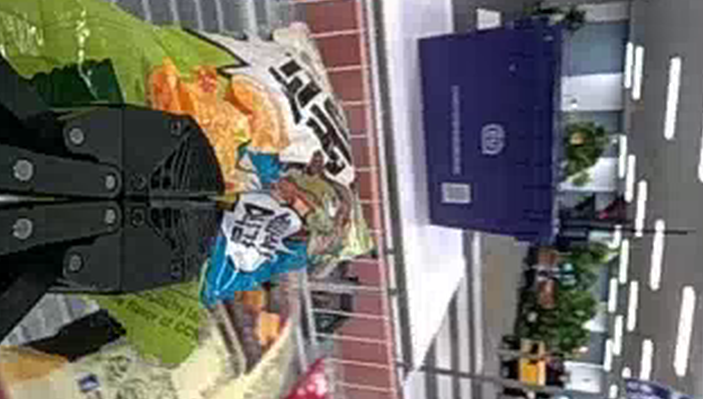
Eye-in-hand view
**Question:** Does point (435, 48) sit beyond the 0.81 m mark from the camera?
**Answer:** yep

**Question:** Point (530, 309) or point (483, 111): which one is nearer the camera?
**Answer:** point (483, 111)

**Question:** Which lies at the greater depth: point (573, 197) or point (532, 179)?
**Answer:** point (573, 197)

**Question:** What distance separates point (532, 170) from the camera, in meters? Digits only.
**Answer:** 1.15

**Question:** Does the gap between the lens and point (447, 104) exceed 3 m?
**Answer:** nope

**Question:** What's the straight distance from point (435, 48) over to point (447, 104), in meters? Digits only.
**Answer:** 0.14

**Question:** How far off is point (573, 197) from point (483, 111), in meters? Digits only.
**Answer:** 8.48

